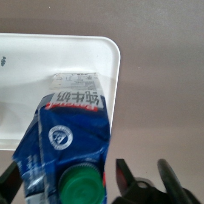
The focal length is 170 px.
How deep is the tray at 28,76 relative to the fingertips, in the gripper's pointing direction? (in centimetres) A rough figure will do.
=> 13 centimetres in the pointing direction.
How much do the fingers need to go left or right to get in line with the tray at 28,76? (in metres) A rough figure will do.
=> From here, 0.08 metres left.
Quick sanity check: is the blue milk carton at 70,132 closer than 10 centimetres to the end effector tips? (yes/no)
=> Yes.
